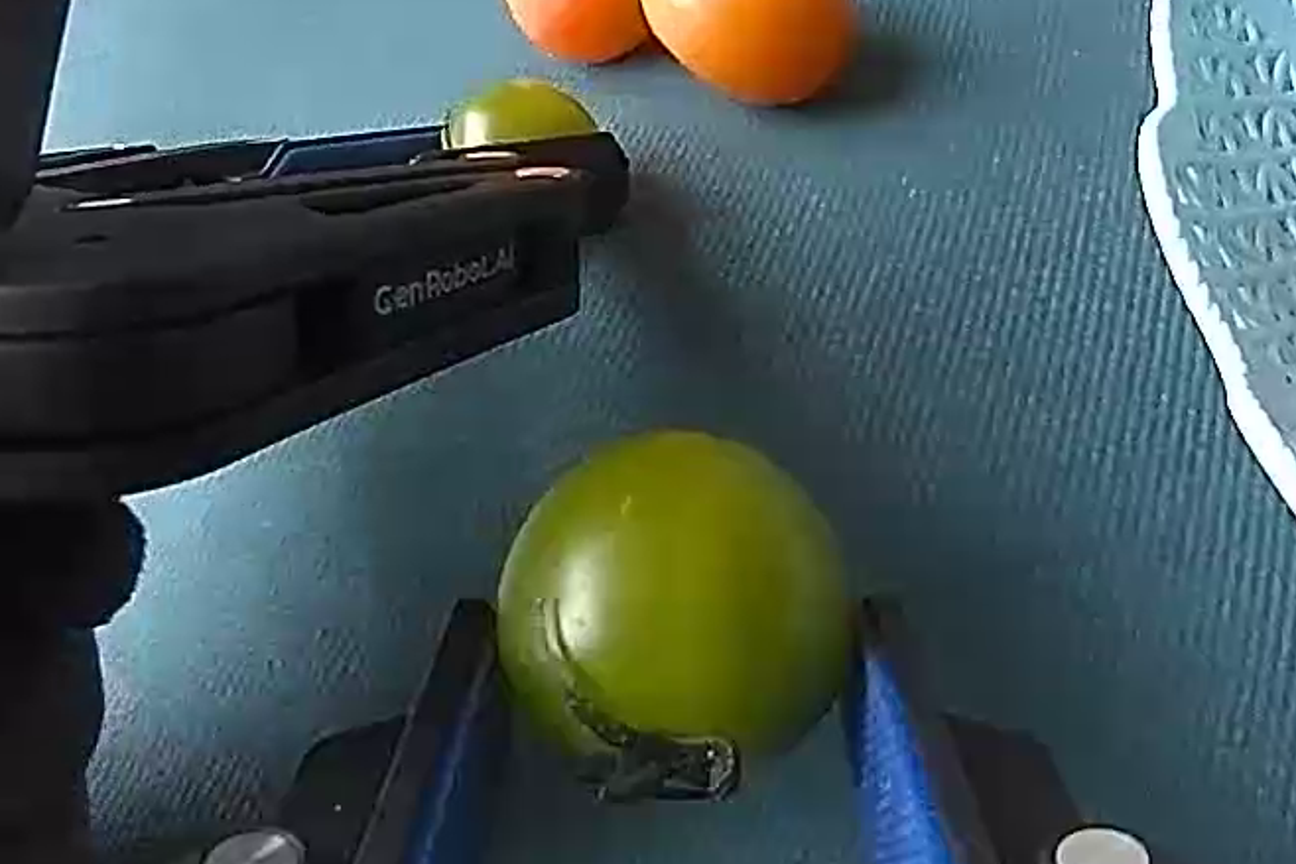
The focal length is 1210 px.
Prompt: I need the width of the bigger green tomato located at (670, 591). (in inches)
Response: The bigger green tomato located at (670, 591) has a width of 1.3 in.

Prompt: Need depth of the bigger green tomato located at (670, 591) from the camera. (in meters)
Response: The camera sees the bigger green tomato located at (670, 591) at a depth of 0.102 m.

